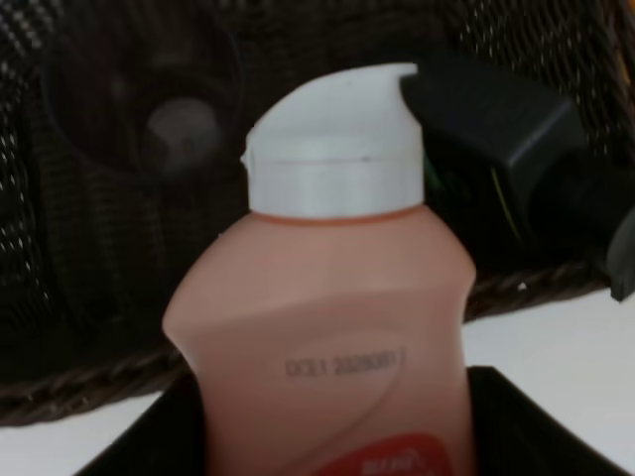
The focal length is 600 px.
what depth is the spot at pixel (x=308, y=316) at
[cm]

8.4 centimeters.

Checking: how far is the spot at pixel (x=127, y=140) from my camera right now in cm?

31.8 centimeters.

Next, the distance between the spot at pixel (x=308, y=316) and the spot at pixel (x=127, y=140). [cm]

26.1 centimeters.

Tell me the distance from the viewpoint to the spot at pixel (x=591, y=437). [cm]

29.9 centimeters.

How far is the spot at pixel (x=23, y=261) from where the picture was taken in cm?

30.7 centimeters.

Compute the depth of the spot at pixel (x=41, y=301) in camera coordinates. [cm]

30.4 centimeters.

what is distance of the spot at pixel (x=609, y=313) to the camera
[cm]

30.8 centimeters.

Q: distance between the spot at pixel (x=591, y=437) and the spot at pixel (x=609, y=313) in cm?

6.2 centimeters.

